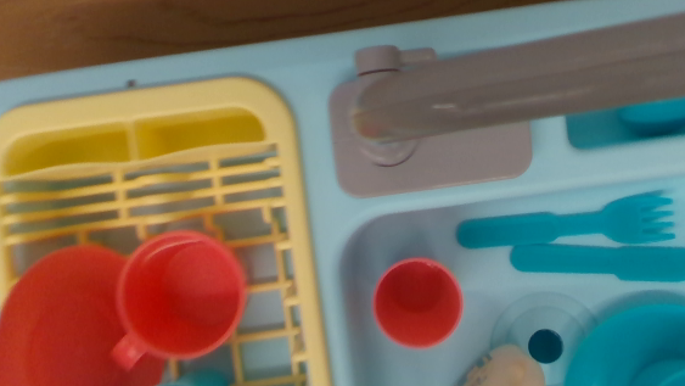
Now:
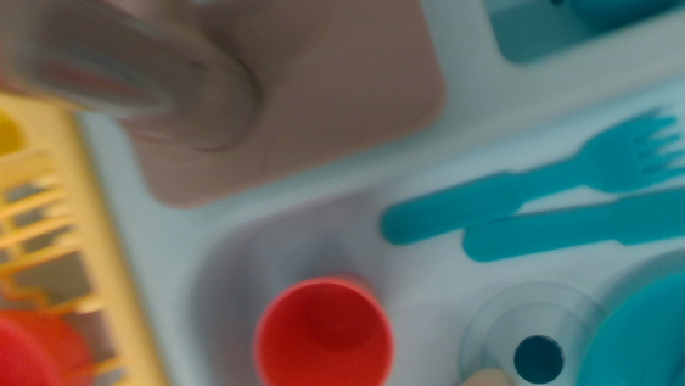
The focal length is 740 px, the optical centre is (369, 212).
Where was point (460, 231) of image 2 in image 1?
[510, 247]
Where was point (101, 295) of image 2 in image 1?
[291, 239]
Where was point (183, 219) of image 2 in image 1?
[349, 203]
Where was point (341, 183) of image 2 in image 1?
[451, 200]
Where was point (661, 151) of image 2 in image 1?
[658, 220]
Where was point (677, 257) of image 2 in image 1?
[655, 295]
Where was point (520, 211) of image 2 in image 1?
[554, 241]
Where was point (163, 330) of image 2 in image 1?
[322, 269]
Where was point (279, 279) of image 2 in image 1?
[380, 254]
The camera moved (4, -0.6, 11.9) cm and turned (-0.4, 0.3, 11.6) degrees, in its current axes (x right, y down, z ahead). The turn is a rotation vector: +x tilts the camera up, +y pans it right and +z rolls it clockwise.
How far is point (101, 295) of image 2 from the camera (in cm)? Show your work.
In image 1: (291, 239)
Lens distortion: small
With the camera's turn undone = (291, 239) rotated by (0.4, -0.3, -11.6) degrees = (294, 249)
Parallax in x = 294 - 101 = 193 px
Pixels from centre = 294 - 369 = -75 px
Depth = (focal length * move right - pixels from centre * move ahead) / parallax = (740 * 4 - (-75) * 11.9) / 193 = (2960 - (-892.5)) / 193 = 3852.5 / 193 = 20.0 cm
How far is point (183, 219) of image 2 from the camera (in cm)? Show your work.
In image 1: (349, 203)
Lens distortion: small
With the camera's turn undone = (349, 203) rotated by (0.4, -0.3, -11.6) degrees = (343, 202)
Parallax in x = 343 - 183 = 160 px
Pixels from centre = 343 - 369 = -26 px
Depth = (focal length * move right - pixels from centre * move ahead) / parallax = (740 * 4 - (-26) * 11.9) / 160 = (2960 - (-309.4)) / 160 = 3269.4 / 160 = 20.4 cm
